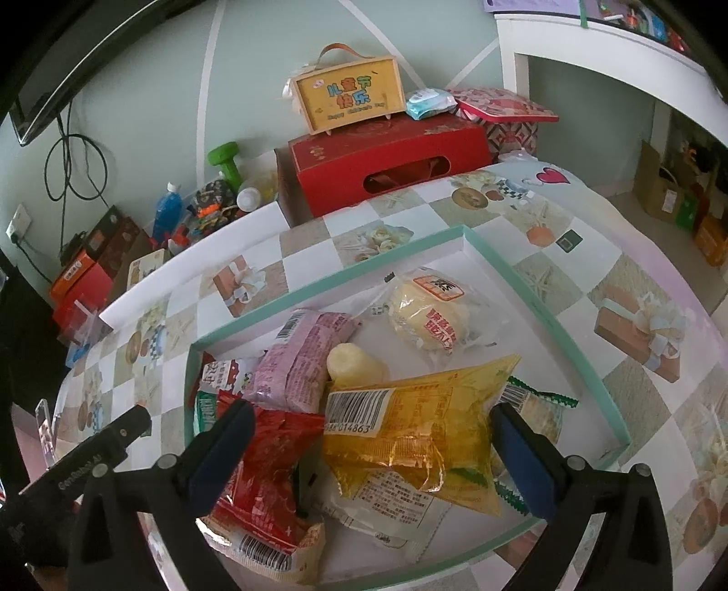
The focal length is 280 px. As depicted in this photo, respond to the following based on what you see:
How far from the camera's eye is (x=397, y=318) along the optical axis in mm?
189

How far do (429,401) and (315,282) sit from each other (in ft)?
0.525

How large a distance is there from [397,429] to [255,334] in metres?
0.188

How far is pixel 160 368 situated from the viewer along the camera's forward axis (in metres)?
0.269

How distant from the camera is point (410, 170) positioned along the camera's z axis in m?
0.400

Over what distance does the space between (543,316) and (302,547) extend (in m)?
0.216

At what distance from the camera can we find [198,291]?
31.6cm

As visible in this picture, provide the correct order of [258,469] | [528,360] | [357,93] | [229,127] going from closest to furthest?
[258,469] → [528,360] → [357,93] → [229,127]

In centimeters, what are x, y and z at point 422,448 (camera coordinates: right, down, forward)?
(2.1, 5.1, 10.2)

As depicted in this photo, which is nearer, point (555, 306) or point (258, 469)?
point (258, 469)

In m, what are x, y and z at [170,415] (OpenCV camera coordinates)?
(-0.209, 0.100, 0.229)

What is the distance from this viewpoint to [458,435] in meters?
0.098

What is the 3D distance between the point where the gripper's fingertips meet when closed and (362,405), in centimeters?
0.8

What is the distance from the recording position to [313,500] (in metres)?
0.147

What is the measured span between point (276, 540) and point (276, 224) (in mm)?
363

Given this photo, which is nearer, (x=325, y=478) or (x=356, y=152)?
(x=325, y=478)

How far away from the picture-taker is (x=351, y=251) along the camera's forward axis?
0.961 feet

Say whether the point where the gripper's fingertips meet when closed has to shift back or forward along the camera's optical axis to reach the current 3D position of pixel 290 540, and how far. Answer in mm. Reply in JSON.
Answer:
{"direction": "back", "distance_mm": 21}

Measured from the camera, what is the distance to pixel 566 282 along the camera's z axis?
0.204m

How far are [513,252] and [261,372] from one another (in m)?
0.246

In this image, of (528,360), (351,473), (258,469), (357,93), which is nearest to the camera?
(258,469)

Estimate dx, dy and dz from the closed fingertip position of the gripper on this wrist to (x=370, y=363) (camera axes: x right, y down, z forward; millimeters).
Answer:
(0, -8, 54)

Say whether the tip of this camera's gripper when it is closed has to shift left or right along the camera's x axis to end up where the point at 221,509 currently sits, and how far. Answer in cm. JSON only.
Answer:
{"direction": "left", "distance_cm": 8.4}

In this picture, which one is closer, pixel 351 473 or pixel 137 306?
pixel 351 473

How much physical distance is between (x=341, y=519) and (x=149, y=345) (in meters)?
0.329

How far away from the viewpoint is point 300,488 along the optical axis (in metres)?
0.156

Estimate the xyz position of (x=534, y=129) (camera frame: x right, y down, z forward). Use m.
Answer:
(0.368, -0.425, 0.431)
